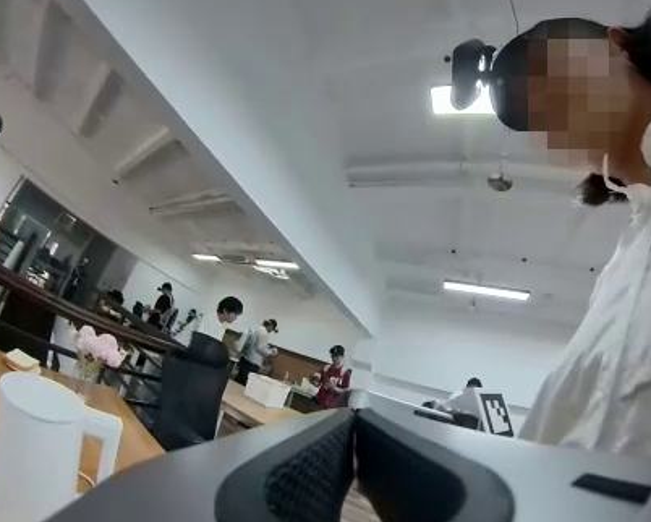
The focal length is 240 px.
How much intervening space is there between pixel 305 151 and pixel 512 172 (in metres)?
2.128

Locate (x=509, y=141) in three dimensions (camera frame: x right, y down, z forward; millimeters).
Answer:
(1745, -1217, 1927)

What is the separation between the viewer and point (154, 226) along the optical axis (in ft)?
19.450

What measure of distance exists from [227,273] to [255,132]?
5.870m

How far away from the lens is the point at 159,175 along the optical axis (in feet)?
15.102

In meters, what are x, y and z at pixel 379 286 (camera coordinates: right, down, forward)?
(1.015, 0.463, 4.487)

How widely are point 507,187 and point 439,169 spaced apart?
964 mm

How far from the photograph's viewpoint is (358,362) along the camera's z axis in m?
4.459

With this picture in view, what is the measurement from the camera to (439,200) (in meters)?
2.800

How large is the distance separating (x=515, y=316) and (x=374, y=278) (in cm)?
269.7

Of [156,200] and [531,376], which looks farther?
[156,200]

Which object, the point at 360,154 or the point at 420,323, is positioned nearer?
the point at 360,154

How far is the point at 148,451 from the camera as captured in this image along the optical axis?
52.8 centimetres

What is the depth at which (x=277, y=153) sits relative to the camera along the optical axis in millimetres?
2065

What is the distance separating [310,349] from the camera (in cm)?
493.2

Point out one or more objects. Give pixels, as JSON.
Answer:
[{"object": "kettle", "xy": [44, 456]}]

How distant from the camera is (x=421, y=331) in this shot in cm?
420.9

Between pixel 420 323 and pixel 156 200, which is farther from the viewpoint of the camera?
pixel 156 200
